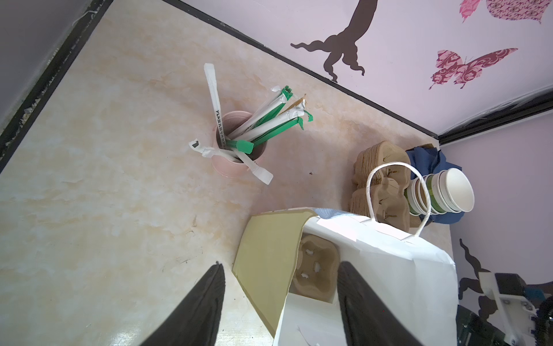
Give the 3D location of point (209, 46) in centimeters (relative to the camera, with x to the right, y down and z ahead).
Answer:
(-17.8, -27.9, 48.7)

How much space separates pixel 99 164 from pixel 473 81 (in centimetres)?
99.3

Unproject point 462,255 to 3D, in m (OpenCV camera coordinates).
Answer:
(0.648, 0.302, 0.684)

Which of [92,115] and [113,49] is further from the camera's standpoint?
[113,49]

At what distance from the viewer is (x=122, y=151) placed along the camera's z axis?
0.362m

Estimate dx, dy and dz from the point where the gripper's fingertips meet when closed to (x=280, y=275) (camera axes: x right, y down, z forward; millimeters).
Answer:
(1, 57, 108)

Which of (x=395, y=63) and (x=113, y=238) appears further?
(x=395, y=63)

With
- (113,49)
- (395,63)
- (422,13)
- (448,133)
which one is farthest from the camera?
(448,133)

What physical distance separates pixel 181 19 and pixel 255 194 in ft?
1.449

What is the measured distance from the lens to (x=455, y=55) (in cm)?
53.9

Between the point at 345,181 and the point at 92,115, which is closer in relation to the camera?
the point at 92,115

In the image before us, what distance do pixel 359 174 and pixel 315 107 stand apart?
22.0 centimetres

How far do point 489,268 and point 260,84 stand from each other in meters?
0.886

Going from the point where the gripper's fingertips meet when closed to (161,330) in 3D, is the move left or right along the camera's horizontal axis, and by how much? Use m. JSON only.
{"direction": "left", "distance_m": 0.034}

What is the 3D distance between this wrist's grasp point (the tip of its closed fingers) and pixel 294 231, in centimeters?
11.6

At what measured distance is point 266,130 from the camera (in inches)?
12.88

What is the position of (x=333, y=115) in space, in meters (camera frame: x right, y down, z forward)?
(0.167, -0.142, 0.594)

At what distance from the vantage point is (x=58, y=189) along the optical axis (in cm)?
31.5

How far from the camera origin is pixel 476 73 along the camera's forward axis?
1.892 feet

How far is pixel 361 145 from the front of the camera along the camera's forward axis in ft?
1.996

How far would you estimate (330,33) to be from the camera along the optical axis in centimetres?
52.9

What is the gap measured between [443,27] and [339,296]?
66.1 centimetres

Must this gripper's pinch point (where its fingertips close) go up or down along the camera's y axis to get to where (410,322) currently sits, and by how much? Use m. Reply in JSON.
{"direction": "down", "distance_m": 0.146}

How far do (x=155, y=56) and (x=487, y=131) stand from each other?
1.075 metres

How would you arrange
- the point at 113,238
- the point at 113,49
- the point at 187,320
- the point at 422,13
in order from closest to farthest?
the point at 187,320, the point at 113,238, the point at 113,49, the point at 422,13

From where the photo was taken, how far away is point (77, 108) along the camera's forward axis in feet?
1.151

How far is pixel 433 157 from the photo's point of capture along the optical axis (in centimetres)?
62.1
